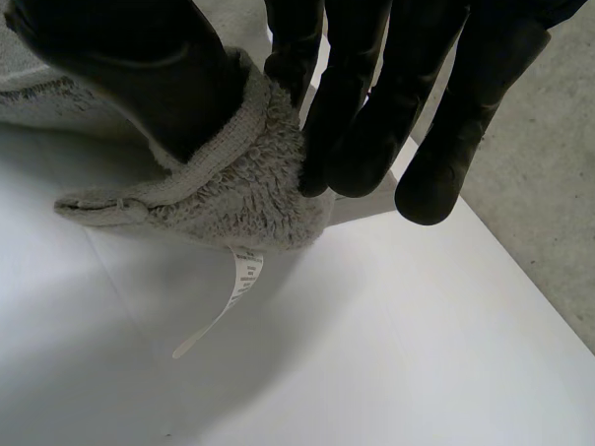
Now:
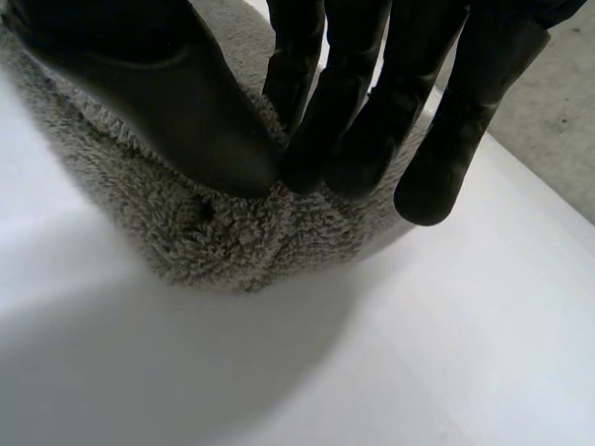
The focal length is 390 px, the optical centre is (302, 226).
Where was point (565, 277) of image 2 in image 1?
[426, 290]
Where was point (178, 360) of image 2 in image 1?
out of view
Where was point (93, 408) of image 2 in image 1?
out of view
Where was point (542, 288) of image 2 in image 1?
[386, 301]
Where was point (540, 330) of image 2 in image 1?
[358, 341]
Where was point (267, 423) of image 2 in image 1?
out of view
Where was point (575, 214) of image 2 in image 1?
[482, 228]
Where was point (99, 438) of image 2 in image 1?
out of view
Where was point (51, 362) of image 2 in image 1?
out of view
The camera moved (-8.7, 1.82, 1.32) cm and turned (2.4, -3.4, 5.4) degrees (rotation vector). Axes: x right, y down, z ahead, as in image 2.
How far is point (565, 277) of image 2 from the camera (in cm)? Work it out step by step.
Same point in image 1: (426, 290)
Lens distortion: small
With the camera's turn undone = (426, 290) rotated by (-2.4, 3.4, -5.4) degrees = (459, 295)
Parallax in x = 459 − 565 = -106 px
Pixels from centre = 459 − 302 = 157 px
Depth = (focal length × move right − pixels from centre × move ahead) ÷ parallax = (390 × (-8.7) − 157 × 1.32) ÷ (-106) = (-3393 − 207.24) ÷ (-106) = -3600.24 ÷ (-106) = 34.0 cm
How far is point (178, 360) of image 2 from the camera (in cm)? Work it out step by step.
Same point in image 1: out of view, so can't triangulate
Estimated depth ≈ 11.1 cm
